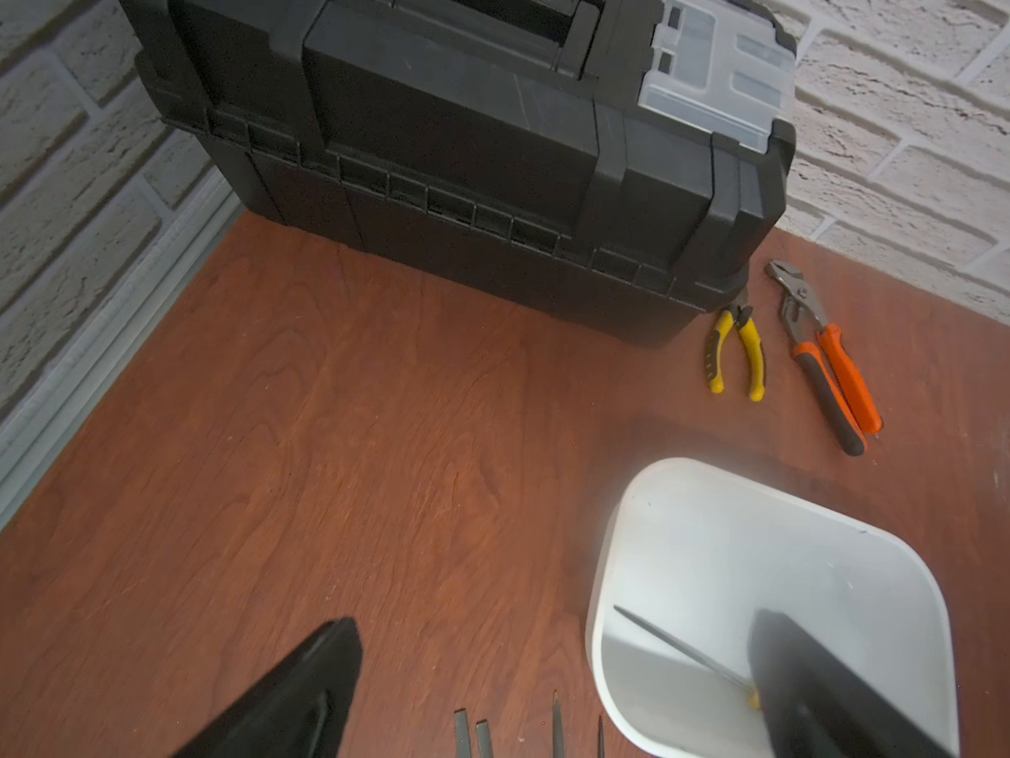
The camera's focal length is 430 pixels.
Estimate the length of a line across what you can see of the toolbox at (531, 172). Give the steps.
Physical span ~ 40.8 cm
Edge pixels: (221, 172), (787, 172)
Apparent span = 787 - 221 = 566 px
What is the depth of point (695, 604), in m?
0.33
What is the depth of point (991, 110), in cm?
37.9
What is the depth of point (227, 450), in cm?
31.0
